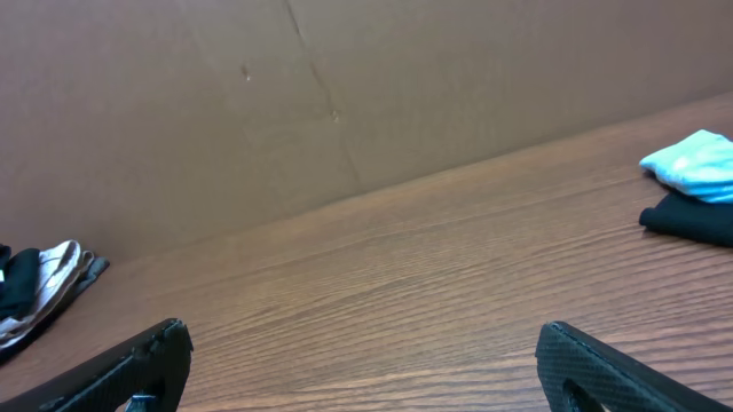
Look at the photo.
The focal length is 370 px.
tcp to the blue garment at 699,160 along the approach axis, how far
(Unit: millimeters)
around 275 mm
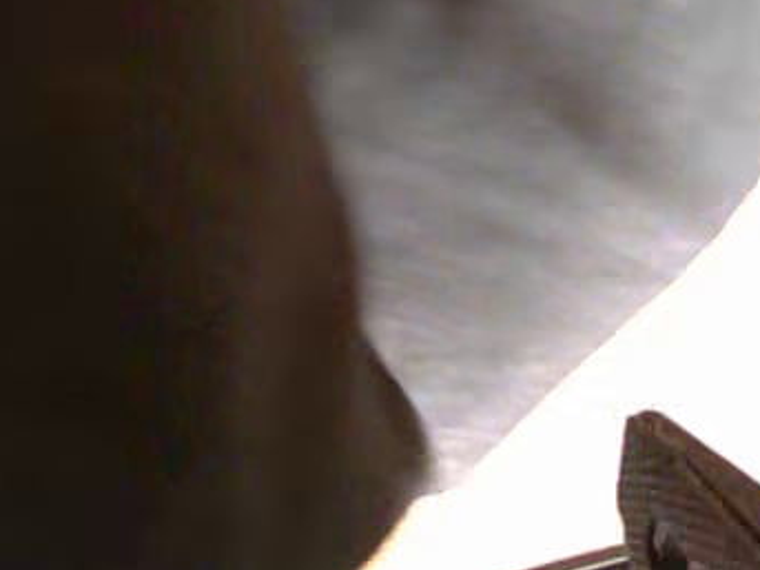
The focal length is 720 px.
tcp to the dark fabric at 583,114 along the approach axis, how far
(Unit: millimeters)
around 75 mm
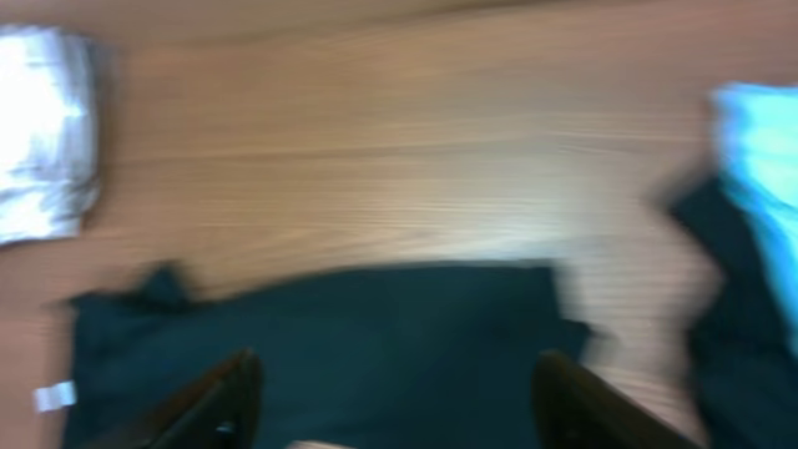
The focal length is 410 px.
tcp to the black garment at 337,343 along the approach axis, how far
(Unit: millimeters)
around 253 mm
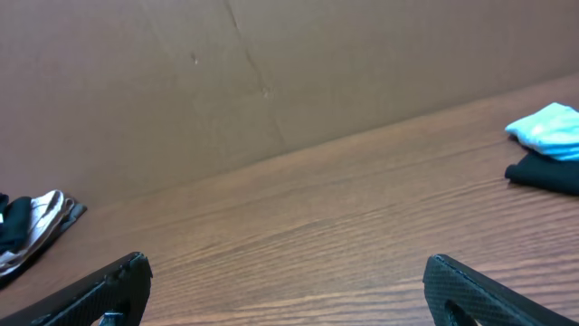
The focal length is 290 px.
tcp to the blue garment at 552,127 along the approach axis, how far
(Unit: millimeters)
around 276 mm
